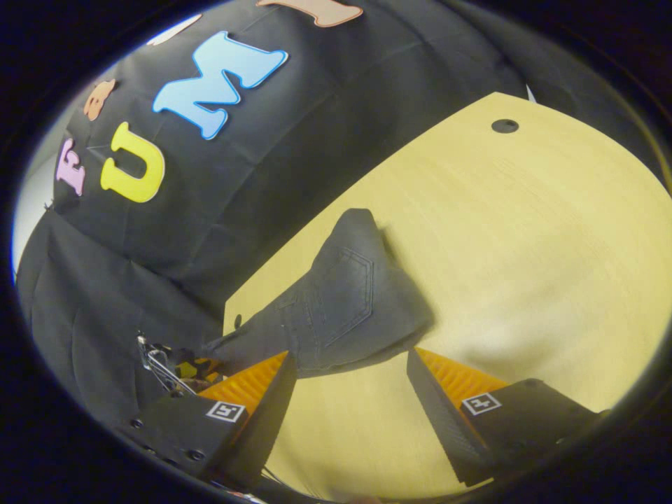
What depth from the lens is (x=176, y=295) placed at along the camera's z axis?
3.482ft

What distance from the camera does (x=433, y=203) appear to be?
0.316 m

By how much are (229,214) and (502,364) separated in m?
0.850

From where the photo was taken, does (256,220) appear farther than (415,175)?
Yes

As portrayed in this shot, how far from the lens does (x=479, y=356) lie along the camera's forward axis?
168mm

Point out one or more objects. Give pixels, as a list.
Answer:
- metal clip [159,367]

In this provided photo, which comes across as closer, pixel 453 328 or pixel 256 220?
pixel 453 328

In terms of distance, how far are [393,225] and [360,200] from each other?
131 mm

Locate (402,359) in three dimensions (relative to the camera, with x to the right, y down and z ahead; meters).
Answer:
(0.076, 0.143, 0.228)

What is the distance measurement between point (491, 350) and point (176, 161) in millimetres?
933

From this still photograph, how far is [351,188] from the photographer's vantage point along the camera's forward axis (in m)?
0.510

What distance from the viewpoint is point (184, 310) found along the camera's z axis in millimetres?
1069

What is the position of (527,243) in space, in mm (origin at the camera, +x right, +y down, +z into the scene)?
(213, -13, 184)

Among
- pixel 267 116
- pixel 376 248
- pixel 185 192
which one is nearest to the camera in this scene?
pixel 376 248

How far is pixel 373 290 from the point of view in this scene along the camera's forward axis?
0.236 metres

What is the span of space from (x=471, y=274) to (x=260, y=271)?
1.921 feet

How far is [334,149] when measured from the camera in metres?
0.559

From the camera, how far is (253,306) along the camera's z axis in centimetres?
58.7
